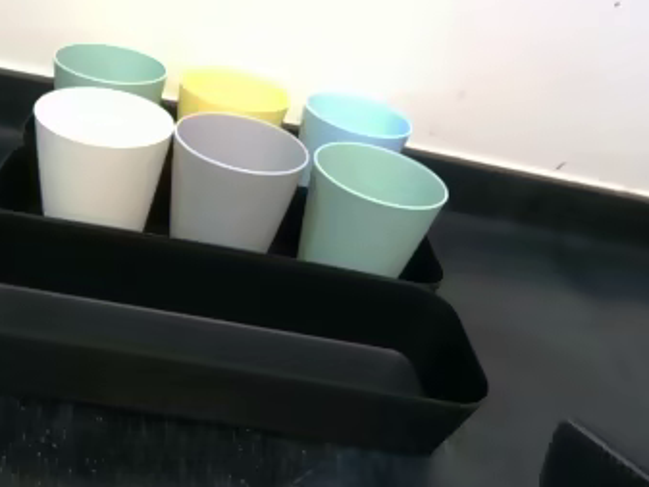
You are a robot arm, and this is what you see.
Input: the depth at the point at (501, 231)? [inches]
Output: 21 in.
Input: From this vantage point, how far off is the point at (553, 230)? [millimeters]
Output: 555 mm.
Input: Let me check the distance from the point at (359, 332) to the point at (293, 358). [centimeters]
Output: 4 cm.
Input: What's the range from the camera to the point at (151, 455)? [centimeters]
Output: 26 cm.
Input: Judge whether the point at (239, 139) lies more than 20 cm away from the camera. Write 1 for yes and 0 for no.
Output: 1
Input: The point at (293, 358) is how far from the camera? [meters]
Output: 0.34 m.
